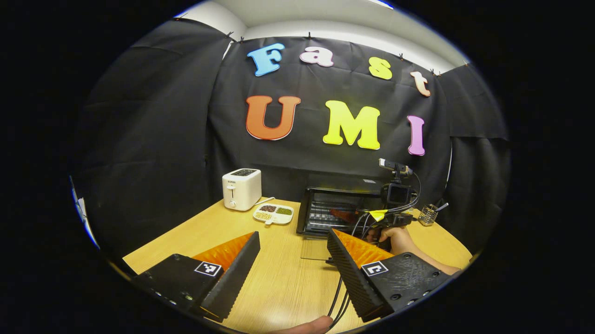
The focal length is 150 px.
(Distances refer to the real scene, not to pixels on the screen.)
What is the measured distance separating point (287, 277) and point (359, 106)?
0.945 meters

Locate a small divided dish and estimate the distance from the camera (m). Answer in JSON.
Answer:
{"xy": [273, 214], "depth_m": 0.538}

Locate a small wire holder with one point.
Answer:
(428, 214)

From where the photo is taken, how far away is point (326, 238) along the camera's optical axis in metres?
0.429

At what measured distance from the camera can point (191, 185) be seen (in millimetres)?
658

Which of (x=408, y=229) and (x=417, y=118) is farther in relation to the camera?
(x=417, y=118)

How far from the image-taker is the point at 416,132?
26.01 inches

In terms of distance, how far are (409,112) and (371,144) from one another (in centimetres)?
40.7

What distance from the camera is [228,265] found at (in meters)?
0.074

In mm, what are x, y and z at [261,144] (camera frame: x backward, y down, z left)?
(-766, -152, 185)

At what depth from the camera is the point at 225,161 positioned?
2.611ft

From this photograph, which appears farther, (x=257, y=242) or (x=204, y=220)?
(x=204, y=220)

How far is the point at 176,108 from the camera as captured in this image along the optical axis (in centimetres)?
47.0

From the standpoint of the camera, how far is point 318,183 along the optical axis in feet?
1.440

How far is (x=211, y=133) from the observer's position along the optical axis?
73.8cm

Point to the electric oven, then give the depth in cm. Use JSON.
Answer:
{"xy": [325, 208], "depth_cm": 55.2}

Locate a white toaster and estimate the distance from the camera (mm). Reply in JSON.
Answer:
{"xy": [241, 188], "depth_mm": 522}

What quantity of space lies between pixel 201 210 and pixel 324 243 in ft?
2.412

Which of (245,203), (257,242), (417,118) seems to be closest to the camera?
(257,242)

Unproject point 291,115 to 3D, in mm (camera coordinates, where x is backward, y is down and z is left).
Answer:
(-755, -334, 21)

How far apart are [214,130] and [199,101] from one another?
21.8 centimetres
